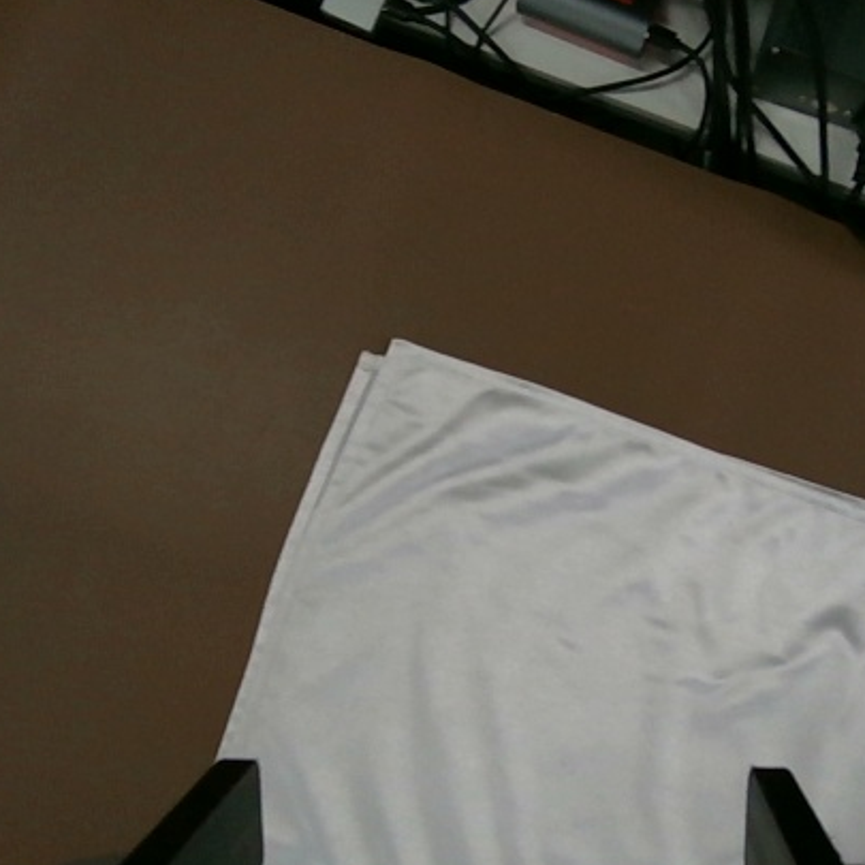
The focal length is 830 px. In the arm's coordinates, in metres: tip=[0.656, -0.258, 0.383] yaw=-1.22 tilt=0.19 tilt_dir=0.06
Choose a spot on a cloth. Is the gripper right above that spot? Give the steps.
Cloth: at (547, 616)
Going straight down, the gripper lands at: (513, 641)
Offset right in the image ≈ 0.024 m
Offset up in the image ≈ 0.017 m
Image right, in the arm's axes = (cos(yaw), sin(yaw)) = (cos(-1.22), sin(-1.22)) = (0.344, -0.939)
Image up, in the arm's axes = (-sin(yaw), cos(yaw)) = (0.939, 0.344)
Move = offset right × image right + offset up × image up = 0.024 × (0.344, -0.939) + 0.017 × (0.939, 0.344) = (0.024, -0.017) m
New position = tip + move = (0.656, -0.258) + (0.024, -0.017) = (0.680, -0.275) m
Distance to move = √(0.024² + (-0.017)²) = 0.029 m
Lined up (within 0.02 m)? 0.029 ≥ 0.02, so no
